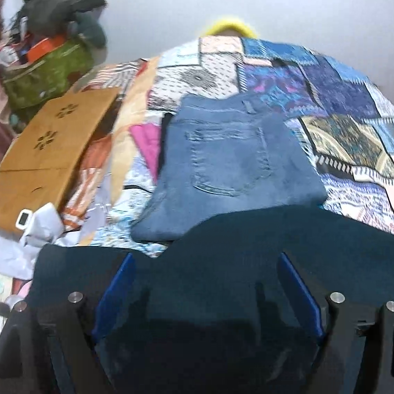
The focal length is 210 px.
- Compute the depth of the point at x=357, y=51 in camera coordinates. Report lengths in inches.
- roughly 36.6 in
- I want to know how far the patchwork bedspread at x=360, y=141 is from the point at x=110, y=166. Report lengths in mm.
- roughly 497 mm
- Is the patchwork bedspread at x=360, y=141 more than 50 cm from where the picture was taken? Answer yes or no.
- no
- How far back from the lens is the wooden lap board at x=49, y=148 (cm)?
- roughly 44.7 cm
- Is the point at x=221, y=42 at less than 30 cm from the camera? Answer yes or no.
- no
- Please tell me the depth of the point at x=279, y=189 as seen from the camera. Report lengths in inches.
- roughly 9.3 in
